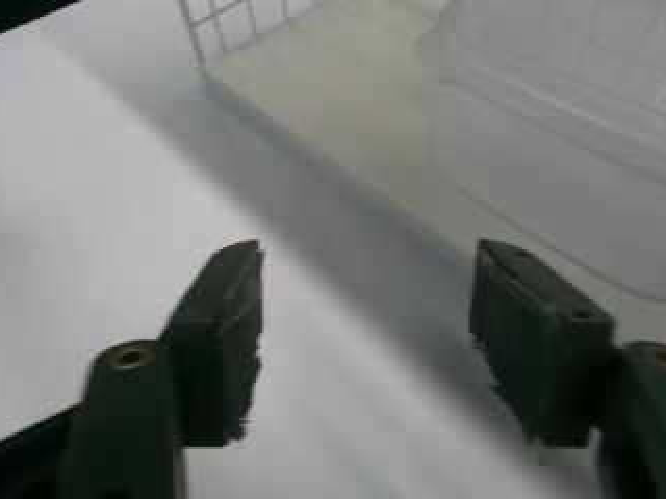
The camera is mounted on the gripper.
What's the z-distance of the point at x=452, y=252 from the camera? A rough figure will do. 180 millimeters
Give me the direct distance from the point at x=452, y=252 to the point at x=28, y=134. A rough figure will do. 248 millimeters
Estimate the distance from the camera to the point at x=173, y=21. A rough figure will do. 322 millimeters
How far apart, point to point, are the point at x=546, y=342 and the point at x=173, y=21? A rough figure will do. 341 millimeters
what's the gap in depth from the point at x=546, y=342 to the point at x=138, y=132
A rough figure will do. 182 millimeters
